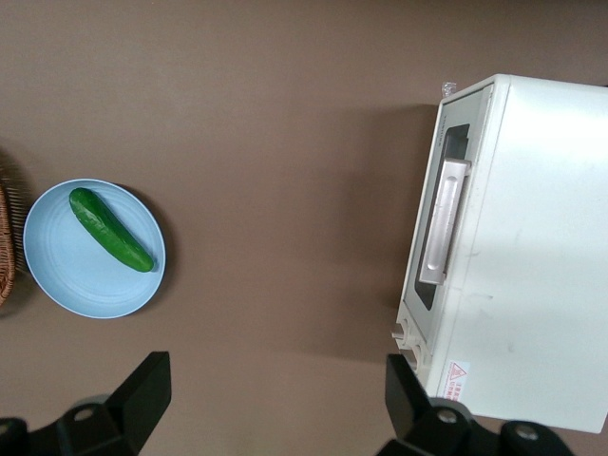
Question: Was the camera aimed too far left to have the silver handle centred?
Answer: Yes

Question: If you guide a person sharing the camera's view toward the silver handle by clock directions, with 12 straight ahead, is it closer to 9 o'clock or 3 o'clock?
Answer: 3 o'clock

